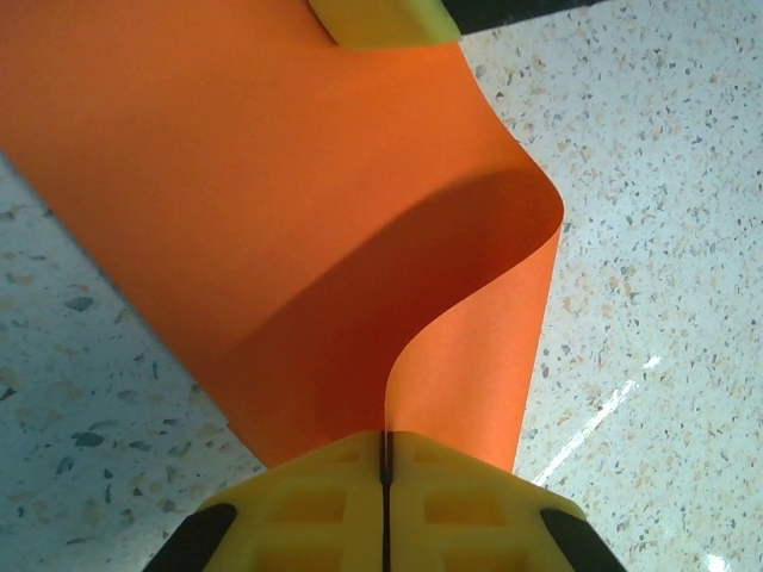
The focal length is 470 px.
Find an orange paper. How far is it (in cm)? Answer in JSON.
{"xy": [322, 217], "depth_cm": 10.4}
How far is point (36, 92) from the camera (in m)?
0.080
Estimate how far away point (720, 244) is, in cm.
16.6
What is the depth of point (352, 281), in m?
0.108
